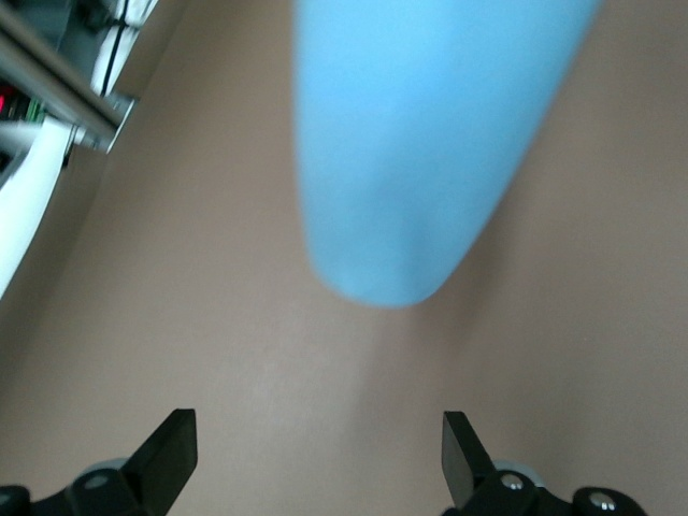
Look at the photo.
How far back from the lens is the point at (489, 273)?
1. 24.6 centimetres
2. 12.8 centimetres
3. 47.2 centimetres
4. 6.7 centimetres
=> 3
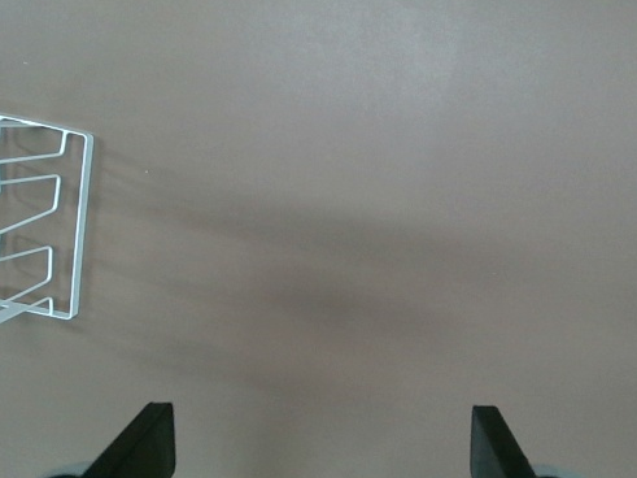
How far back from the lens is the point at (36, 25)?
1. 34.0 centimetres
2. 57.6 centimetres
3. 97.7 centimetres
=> 2
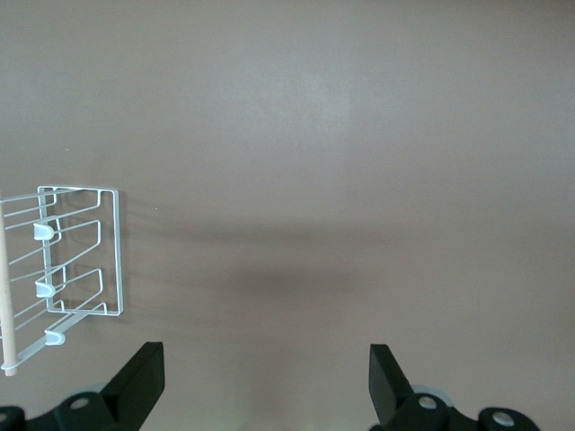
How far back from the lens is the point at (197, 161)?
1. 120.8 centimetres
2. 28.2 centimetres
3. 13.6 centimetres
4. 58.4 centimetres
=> 4
